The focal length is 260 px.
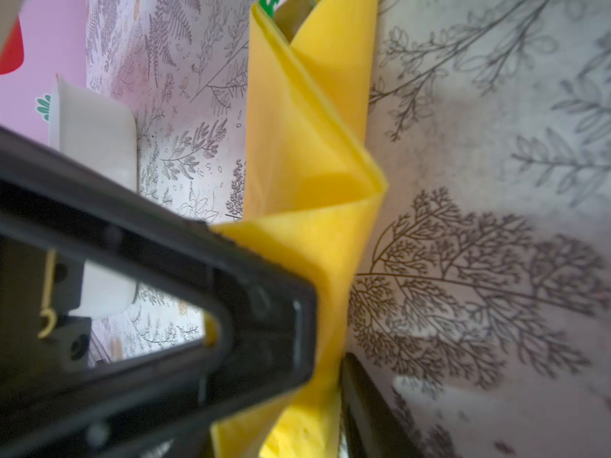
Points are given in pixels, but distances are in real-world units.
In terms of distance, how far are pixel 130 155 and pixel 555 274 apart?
0.33m

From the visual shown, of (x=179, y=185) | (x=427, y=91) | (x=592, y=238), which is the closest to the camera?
(x=592, y=238)

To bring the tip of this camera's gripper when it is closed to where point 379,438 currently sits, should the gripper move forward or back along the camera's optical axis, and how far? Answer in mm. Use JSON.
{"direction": "back", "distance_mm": 34}

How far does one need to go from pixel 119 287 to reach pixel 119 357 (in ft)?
0.46

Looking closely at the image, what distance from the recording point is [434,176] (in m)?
0.08

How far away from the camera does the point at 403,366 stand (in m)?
0.09

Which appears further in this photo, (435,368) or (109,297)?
(109,297)

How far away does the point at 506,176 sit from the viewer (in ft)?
0.23

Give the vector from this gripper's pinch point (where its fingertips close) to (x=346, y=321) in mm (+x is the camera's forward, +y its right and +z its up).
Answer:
(6, 22, 15)

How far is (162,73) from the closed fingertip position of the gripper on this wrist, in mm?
254

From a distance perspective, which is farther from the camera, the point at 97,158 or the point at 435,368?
the point at 97,158

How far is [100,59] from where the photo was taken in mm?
402

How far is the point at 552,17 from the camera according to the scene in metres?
0.06

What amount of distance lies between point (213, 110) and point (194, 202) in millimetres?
62

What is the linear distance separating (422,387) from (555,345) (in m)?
0.04

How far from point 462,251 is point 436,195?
0.02 m

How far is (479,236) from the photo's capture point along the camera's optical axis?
0.07 m

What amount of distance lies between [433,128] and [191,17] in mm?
200

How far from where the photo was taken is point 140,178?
10.54 inches

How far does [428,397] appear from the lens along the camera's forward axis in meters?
0.08

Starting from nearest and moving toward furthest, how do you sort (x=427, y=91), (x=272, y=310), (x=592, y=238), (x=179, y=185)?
1. (x=272, y=310)
2. (x=592, y=238)
3. (x=427, y=91)
4. (x=179, y=185)

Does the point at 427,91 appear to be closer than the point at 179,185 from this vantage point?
Yes

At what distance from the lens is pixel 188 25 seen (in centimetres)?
18.7

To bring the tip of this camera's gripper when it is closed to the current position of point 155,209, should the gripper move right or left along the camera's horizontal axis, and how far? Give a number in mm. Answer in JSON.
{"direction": "left", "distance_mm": 18}

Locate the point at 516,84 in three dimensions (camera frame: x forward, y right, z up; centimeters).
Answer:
(6.7, 5.3, 3.4)

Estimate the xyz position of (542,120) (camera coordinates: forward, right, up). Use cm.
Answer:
(6.4, 5.7, 2.4)

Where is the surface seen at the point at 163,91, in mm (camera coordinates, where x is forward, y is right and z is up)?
(222, -128, 116)
